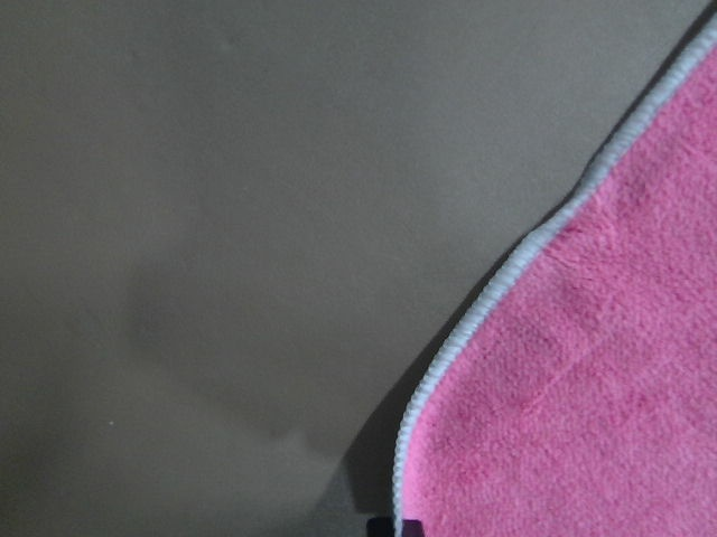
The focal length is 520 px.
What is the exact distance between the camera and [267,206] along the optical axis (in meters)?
0.17

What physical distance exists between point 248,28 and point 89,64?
0.169 feet

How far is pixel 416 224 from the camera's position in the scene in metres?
0.17

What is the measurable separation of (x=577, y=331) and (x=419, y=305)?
0.164 feet

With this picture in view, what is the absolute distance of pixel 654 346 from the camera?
16.3 centimetres

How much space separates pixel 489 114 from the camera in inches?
6.38

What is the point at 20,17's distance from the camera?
16.3 cm

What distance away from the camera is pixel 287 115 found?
163 millimetres

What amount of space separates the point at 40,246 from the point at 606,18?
0.19 meters

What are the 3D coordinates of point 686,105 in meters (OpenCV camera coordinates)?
(0.100, -0.051, 0.159)

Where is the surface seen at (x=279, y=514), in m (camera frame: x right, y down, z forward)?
(-0.026, 0.080, 0.172)

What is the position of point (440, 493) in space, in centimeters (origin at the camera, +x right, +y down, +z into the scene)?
(2.7, 7.3, 17.1)

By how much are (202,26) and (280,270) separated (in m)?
0.08

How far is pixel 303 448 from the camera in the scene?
6.72 inches

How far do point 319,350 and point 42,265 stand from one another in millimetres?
94

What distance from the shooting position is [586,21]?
160 millimetres

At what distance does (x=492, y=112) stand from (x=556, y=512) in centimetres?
13.1

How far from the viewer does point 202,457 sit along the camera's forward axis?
0.17 m
